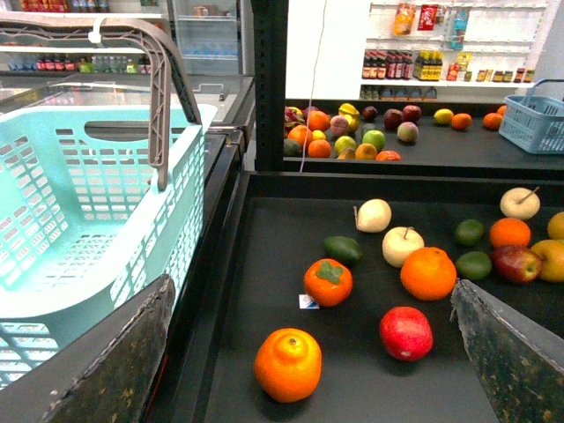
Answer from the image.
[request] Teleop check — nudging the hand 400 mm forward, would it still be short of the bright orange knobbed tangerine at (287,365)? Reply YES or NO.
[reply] NO.
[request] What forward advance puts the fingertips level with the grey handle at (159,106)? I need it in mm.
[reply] Approximately 193 mm.
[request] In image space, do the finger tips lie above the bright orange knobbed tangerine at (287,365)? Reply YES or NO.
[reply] YES.
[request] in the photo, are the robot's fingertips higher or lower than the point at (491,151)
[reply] Lower.
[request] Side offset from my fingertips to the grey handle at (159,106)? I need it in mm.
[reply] 101 mm left.
